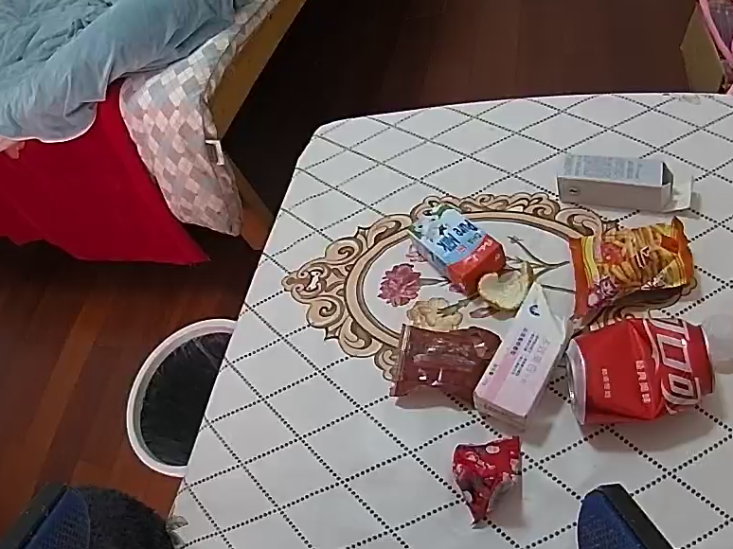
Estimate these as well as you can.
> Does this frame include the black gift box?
No.
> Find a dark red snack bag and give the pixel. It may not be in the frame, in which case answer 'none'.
(440,361)
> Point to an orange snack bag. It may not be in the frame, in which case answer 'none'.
(628,258)
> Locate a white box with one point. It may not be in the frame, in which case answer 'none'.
(618,178)
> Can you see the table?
Yes.
